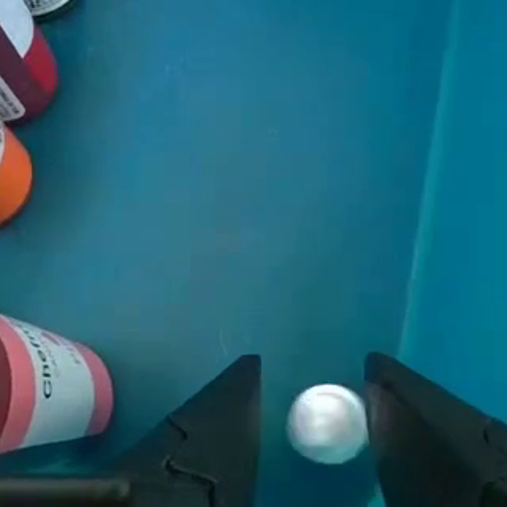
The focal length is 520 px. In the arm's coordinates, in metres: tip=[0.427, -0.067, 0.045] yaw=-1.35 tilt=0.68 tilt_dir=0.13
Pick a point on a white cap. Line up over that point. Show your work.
White cap: pixel (325, 423)
Where the gripper would land: (314, 382)
Gap right in the picture ≈ 0.002 m
Gap up in the picture ≈ -0.009 m
Picture right, in the arm's axes = (cos(yaw), sin(yaw)) = (cos(-1.35), sin(-1.35)) = (0.219, -0.976)
Picture up, in the arm's axes = (-sin(yaw), cos(yaw)) = (0.976, 0.219)
Move = gap right · picture right + gap up · picture up = 0.002 · (0.219, -0.976) + (-0.009) · (0.976, 0.219) = (-0.008, -0.004) m
New position = tip + move = (0.427, -0.067) + (-0.008, -0.004) = (0.419, -0.071) m
Length of the move = √((-0.008)² + (-0.004)²) = 0.009 m
Lined up before moving (within 0.02 m)? 0.009 < 0.02, so yes
